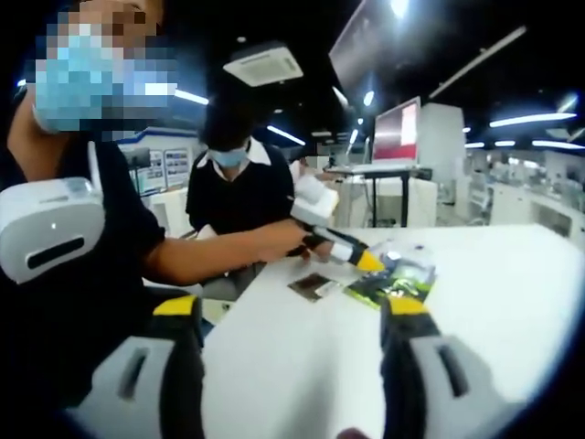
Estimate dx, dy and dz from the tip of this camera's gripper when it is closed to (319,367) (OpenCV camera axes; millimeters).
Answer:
(17, 95, 20)

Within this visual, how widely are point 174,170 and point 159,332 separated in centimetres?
580.8

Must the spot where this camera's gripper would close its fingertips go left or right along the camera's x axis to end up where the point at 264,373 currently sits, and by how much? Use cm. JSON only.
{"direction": "left", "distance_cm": 3.8}

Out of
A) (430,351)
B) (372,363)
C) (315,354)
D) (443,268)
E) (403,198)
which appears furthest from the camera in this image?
(403,198)

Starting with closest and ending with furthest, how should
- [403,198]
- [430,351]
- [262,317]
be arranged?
[430,351] < [262,317] < [403,198]

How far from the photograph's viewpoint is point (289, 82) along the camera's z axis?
3009mm

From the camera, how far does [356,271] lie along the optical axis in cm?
32.4

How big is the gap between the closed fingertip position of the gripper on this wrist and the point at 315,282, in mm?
188

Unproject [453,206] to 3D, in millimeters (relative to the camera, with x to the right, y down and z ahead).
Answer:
(3410, -219, 2961)

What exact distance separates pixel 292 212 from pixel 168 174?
18.068 feet

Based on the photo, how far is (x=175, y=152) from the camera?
456.4 cm

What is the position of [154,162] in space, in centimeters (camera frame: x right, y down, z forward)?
(-364.4, -144.0, 398.3)

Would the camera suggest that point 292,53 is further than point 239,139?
Yes

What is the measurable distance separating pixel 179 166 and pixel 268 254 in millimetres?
5714

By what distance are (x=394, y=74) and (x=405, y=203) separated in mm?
542

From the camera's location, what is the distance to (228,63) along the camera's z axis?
1.909 m

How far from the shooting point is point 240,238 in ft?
1.049

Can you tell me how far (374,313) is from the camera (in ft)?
0.701

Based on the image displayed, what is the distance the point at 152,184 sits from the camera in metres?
4.000

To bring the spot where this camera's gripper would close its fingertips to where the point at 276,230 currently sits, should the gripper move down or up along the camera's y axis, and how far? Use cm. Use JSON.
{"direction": "up", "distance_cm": 3.3}

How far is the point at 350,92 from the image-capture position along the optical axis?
81.3cm

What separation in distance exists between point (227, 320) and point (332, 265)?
0.217m

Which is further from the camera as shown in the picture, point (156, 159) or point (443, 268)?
point (156, 159)

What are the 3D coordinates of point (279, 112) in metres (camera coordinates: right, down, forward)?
(-0.337, -2.859, 4.690)

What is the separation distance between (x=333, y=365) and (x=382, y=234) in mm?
406

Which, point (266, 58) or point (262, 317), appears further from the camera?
point (266, 58)

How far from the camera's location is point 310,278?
318mm
